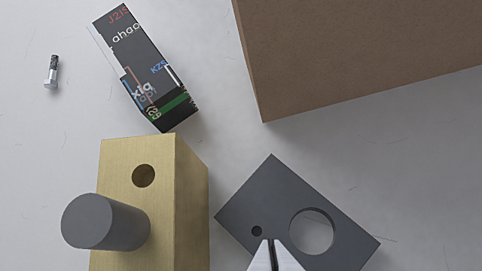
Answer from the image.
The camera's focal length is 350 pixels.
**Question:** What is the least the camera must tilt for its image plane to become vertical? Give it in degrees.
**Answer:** 68

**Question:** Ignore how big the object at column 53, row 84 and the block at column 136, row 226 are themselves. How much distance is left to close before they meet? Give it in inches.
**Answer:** 4.5

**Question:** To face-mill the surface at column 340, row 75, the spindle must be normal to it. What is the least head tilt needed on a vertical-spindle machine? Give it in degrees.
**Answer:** 90

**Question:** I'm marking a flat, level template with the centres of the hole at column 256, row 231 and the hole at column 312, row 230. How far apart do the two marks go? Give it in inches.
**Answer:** 1.3

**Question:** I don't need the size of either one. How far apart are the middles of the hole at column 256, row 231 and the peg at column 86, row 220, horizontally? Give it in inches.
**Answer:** 2.1

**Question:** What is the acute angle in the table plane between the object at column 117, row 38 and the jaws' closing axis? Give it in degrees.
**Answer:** 55

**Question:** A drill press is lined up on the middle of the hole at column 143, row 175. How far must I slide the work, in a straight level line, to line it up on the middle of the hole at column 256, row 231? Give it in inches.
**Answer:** 2.2

